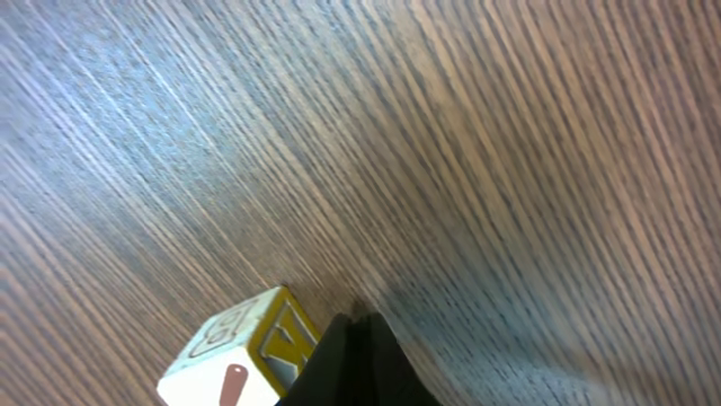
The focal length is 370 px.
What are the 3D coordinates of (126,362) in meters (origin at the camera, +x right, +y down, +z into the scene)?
(-0.087, 0.059, 0.134)

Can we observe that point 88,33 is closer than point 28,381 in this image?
Yes

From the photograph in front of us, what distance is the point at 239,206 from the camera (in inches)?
4.20

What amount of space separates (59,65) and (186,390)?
95 mm

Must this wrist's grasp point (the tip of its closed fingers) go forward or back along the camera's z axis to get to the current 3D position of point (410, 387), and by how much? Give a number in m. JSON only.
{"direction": "back", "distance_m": 0.036}

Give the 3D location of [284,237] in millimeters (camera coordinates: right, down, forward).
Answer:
(-23, 10, 108)

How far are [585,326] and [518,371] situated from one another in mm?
24

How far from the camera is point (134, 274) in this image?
0.394 feet

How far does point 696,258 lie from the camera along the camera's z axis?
9.5 cm

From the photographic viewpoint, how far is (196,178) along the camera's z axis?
0.347 feet

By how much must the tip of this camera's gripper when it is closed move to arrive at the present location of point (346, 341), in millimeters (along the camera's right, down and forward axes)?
(-2, -5, -18)

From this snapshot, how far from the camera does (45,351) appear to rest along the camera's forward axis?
137 millimetres

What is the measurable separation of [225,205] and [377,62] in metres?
0.06

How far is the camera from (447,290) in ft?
0.35

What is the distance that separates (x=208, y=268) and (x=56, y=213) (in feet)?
0.17

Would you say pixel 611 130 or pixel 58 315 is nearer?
pixel 611 130

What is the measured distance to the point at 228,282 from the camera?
11.6cm

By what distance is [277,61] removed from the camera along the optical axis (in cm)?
9.2

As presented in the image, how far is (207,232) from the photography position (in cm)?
11.1

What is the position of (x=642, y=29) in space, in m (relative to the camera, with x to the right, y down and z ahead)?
(0.062, -0.039, 0.080)

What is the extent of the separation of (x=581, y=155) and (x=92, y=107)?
13.3 centimetres

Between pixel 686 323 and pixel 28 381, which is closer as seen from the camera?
pixel 686 323

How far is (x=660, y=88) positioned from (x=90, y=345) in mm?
193

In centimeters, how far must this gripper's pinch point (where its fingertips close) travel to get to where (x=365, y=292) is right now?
1.7

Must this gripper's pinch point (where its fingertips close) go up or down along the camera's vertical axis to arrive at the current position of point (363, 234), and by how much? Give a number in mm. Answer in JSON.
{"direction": "up", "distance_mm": 25}

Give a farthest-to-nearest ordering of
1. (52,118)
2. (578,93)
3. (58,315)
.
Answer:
1. (58,315)
2. (52,118)
3. (578,93)

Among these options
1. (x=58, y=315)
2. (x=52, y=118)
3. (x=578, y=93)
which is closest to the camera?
(x=578, y=93)
